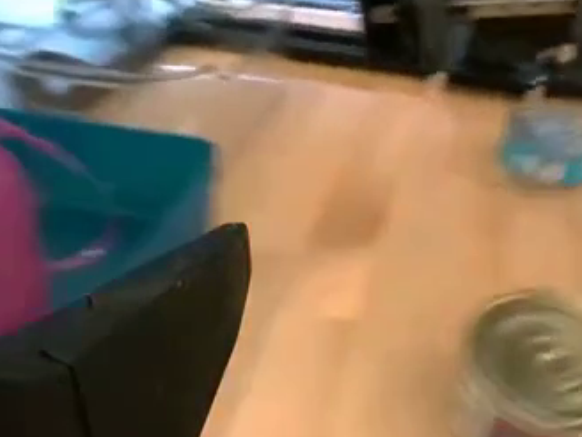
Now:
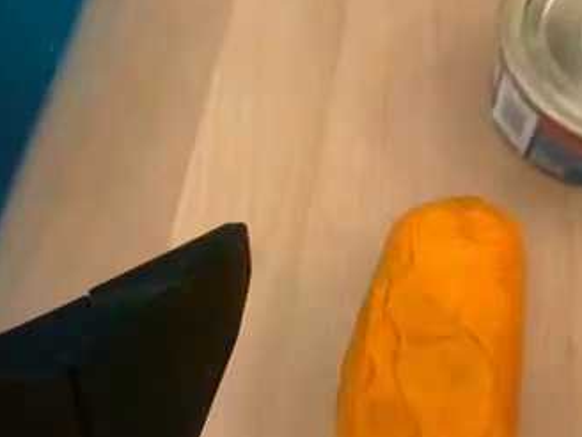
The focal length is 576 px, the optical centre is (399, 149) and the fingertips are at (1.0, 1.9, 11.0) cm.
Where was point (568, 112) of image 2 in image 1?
[512, 410]
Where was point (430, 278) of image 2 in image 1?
out of view
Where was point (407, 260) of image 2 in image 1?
out of view
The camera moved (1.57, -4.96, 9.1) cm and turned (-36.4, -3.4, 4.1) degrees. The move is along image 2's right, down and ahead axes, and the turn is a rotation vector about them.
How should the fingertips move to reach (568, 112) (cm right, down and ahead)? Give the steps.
Same point in image 1: (512, 410)
Lens distortion: small
Corrected for the turn = (512, 410) rotated by (36.4, 3.4, -4.1) degrees = (545, 18)
Disparity in y = 18 - 112 = -94 px
Pixels from centre = 18 - 149 = -131 px
Depth = (focal length * move down - pixels from centre * move ahead) / disparity = (576 * (-4.96) - (-131) * 9.1) / (-94) = (-2856.96 - (-1192.1)) / (-94) = -1664.86 / (-94) = 17.7 cm
Right of the camera = (x - centre x) * depth / focal length = (568 - 399) * 17.7 / 576 = 5.2 cm
Down from the camera = (y - centre y) * depth / focal length = (112 - 149) * 17.7 / 576 = -1.1 cm
From the fingertips = (right, down, depth) - fingertips = (5.2, -1.1, 17.7) - (1.0, 1.9, 11.0) = (4.2, -3.0, 6.7) cm
If I closed now, would that point be between the fingertips? no
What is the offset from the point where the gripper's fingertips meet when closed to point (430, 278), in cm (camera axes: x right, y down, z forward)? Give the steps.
Same point in image 1: out of view, so can't triangulate
Depth: about 15.1 cm
Right of the camera = (x - centre x) * depth / focal length = (430 - 399) * 15.1 / 576 = 0.8 cm
Down from the camera = (y - centre y) * depth / focal length = (278 - 149) * 15.1 / 576 = 3.4 cm
From the fingertips = (right, down, depth) - fingertips = (0.8, 3.4, 15.1) - (1.0, 1.9, 11.0) = (-0.2, 1.5, 4.1) cm
If I closed now, would that point be between the fingertips? no
